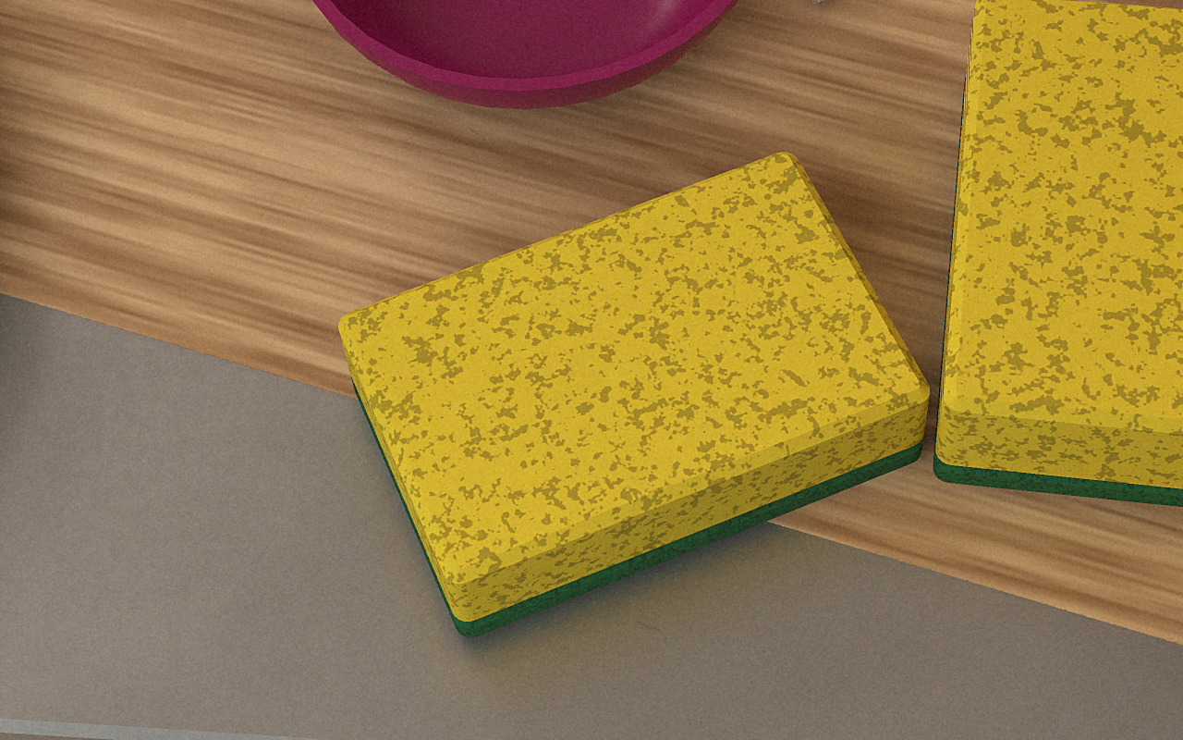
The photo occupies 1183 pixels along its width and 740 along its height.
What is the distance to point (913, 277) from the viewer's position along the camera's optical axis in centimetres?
48.1

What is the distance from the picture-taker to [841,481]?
0.452 m

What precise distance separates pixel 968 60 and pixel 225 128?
15.7 centimetres

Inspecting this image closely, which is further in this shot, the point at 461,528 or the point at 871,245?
the point at 871,245

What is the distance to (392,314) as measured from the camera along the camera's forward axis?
0.452 m

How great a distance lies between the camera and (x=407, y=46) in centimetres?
50.7

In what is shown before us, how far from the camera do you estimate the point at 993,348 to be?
0.437 meters

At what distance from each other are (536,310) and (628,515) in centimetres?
4.6

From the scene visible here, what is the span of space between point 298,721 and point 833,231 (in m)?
0.137

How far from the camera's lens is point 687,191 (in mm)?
463

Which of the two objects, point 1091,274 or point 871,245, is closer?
point 1091,274

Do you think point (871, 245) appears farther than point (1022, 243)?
Yes

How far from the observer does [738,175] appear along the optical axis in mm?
465

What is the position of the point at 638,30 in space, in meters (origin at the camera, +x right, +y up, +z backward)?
(0.010, 0.073, -0.512)

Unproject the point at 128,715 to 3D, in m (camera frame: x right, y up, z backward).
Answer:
(-0.085, -0.064, -0.440)

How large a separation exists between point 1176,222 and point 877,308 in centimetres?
5.9

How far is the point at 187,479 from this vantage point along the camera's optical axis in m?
0.466

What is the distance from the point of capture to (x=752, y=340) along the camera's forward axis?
0.445m

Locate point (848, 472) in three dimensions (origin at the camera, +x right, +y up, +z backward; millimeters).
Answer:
(49, -19, -452)

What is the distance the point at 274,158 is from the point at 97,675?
120 mm

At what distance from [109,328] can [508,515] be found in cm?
10.6
